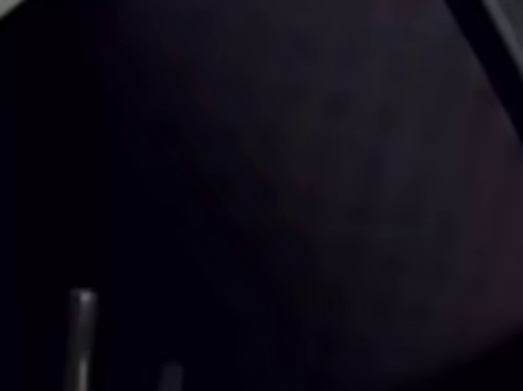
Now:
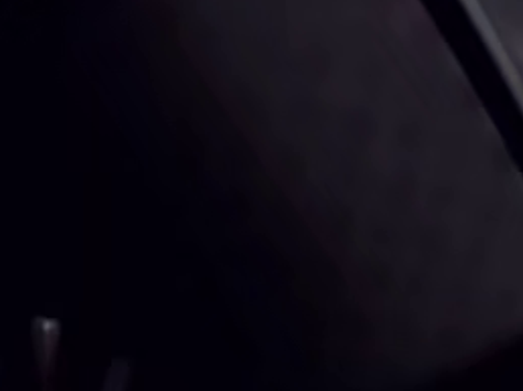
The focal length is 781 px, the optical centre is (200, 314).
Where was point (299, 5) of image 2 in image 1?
[333, 4]
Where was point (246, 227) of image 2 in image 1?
[278, 210]
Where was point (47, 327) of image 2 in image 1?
[85, 297]
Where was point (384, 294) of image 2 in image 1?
[404, 278]
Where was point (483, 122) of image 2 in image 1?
[499, 119]
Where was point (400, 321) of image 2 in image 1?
[418, 303]
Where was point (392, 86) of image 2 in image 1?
[416, 82]
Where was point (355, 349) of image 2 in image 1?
[376, 329]
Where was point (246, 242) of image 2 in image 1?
[277, 224]
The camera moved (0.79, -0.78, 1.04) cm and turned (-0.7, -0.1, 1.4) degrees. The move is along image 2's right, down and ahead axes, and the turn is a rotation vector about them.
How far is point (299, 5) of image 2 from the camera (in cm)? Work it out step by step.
In image 1: (333, 4)
Lens distortion: too large to triangulate
Depth ≈ 14.7 cm
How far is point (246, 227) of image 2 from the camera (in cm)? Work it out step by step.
In image 1: (278, 210)
Lens distortion: small
Corrected for the turn = (278, 210) rotated by (0.7, 0.1, -1.4) degrees = (277, 198)
Shift in x = 277 - 246 = 31 px
Pixels from centre = 277 - 200 = 77 px
Depth = (focal length · move right - pixels from centre · move ahead) / shift = (781 · 0.79 - 77 · 1.04) / 31 = (616.99 - 80.08) / 31 = 536.91 / 31 = 17.3 cm
